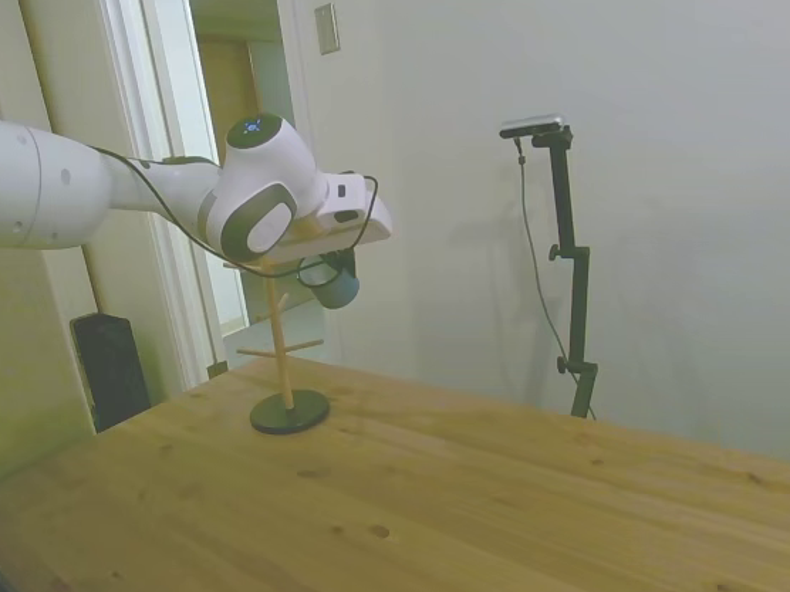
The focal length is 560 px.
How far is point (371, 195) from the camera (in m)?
0.786
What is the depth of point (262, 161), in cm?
64.6
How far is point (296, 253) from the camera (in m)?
0.854
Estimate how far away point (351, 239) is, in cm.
82.6
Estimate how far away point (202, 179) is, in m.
0.689
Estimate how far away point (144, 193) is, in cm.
67.1
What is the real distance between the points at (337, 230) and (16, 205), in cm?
43.9
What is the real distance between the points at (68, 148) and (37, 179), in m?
0.049
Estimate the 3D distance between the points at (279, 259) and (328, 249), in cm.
8.2
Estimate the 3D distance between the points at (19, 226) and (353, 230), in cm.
44.5
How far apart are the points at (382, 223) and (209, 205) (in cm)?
24.9
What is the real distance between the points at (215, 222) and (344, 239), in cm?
22.8
